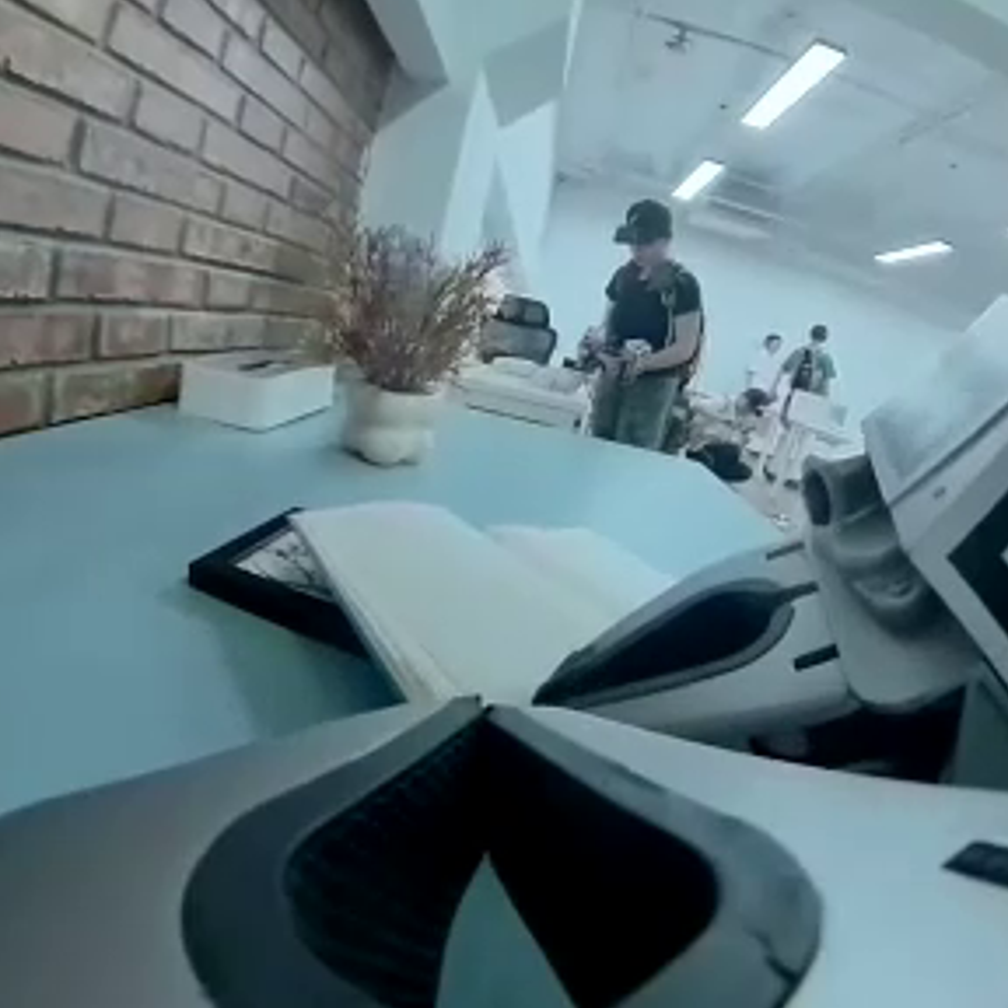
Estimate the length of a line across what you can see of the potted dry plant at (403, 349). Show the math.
Physical size ≈ 16.1 cm
Edges: (318, 330), (465, 363)
Apparent size = √((465 - 318)² + (363 - 330)²) = 151 px
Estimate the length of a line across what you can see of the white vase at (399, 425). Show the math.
Physical size ≈ 9.4 cm
Edges: (348, 421), (435, 429)
Apparent size = √((435 - 348)² + (429 - 421)²) = 87 px
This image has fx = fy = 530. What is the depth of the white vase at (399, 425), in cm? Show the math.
Distance from the camera = focal length · physical size / apparent size = 530 · 9.4 / 87 = 57.3 cm
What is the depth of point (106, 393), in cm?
49.2
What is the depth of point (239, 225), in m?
0.660
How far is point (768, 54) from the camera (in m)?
2.617
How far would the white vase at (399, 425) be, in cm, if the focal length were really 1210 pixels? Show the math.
Distance from the camera = focal length · physical size / apparent size = 1210 · 9.4 / 87 = 130.7 cm
